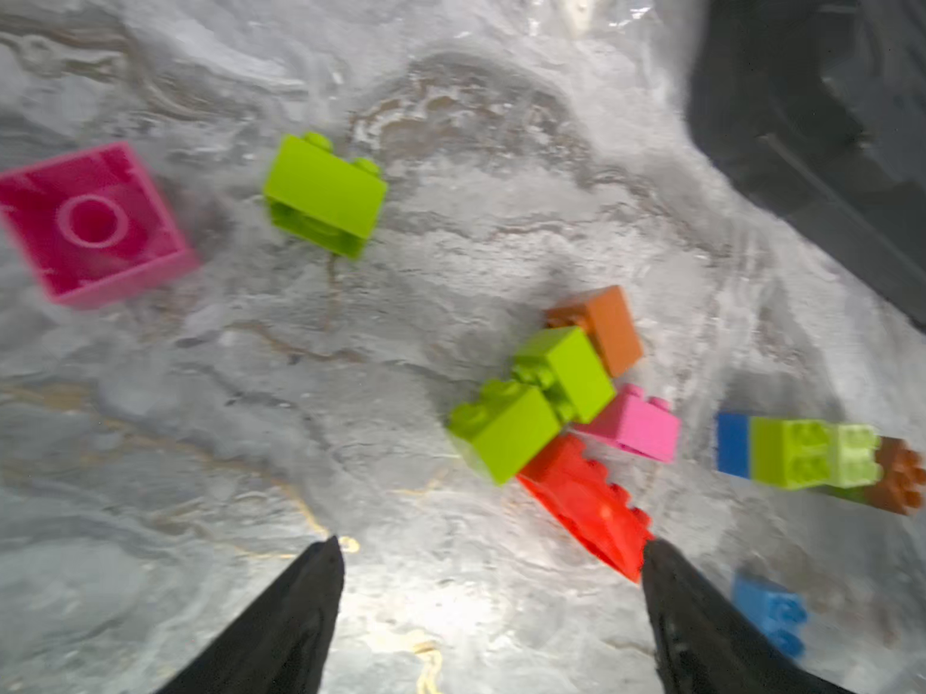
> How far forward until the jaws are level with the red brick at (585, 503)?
about 4.9 centimetres
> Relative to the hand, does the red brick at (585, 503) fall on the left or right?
right
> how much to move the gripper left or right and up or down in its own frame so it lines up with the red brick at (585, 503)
3.6 centimetres right, then 3.5 centimetres down
